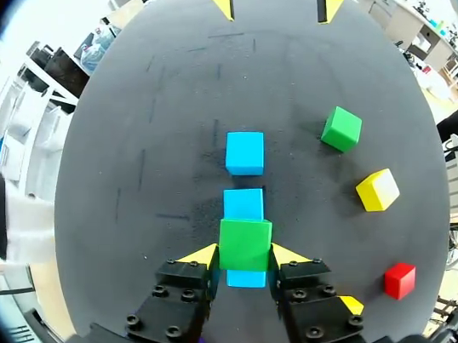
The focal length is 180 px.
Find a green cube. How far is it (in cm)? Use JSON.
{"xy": [245, 238], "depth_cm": 9.7}
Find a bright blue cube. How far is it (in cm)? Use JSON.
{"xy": [245, 155], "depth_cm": 14.1}
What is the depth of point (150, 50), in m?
0.224
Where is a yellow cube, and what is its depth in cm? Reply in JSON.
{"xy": [377, 191], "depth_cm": 12.7}
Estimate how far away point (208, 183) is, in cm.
16.9
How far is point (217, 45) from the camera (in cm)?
21.1
